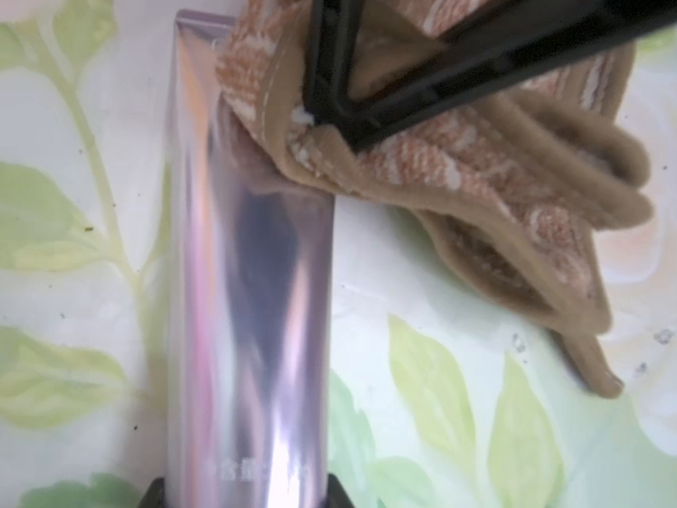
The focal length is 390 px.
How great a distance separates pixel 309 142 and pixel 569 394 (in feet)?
0.370

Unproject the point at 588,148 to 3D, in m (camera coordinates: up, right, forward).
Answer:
(0.023, 0.057, 0.111)

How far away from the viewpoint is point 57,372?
81mm

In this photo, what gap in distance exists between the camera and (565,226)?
0.394 feet

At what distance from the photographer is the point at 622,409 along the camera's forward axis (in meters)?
0.147

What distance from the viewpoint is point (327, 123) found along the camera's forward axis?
3.76 inches

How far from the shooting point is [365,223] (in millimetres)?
125

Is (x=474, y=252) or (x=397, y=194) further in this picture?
(x=474, y=252)

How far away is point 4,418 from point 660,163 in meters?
0.232

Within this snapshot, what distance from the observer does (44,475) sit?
7.4cm

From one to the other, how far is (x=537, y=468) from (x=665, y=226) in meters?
0.101

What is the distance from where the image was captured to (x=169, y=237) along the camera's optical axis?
99 mm

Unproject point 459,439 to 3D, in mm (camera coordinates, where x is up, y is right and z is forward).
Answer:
(-51, 33, 121)

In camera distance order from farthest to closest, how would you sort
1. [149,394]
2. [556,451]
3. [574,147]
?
[556,451] > [574,147] > [149,394]

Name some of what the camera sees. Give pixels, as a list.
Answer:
- glossy lilac tube [246, 304]

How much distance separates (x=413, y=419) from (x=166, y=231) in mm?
85

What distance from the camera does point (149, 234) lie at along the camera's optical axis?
0.097m
